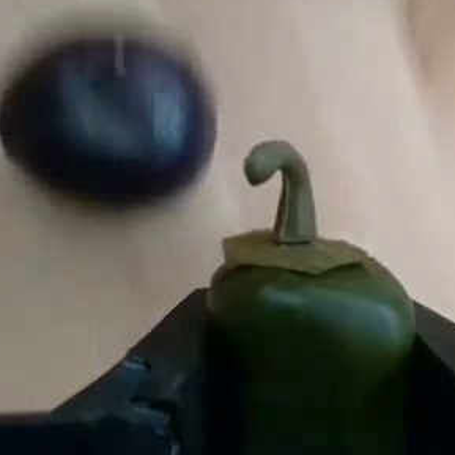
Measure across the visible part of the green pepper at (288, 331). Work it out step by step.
Real size ≈ 3.4 cm
Edge pixels: (208, 331), (414, 331)
Size in the image = 414 − 208 = 206 px
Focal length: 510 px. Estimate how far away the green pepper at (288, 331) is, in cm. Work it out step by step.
Distance = focal length × real size / size in the image = 510 × 3.4 / 206 = 8.4 cm
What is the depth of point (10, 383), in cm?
19.6
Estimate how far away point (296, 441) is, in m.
0.084
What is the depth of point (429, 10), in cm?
22.0
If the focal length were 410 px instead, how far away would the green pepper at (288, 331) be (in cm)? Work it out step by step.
Distance = focal length × real size / size in the image = 410 × 3.4 / 206 = 6.8 cm
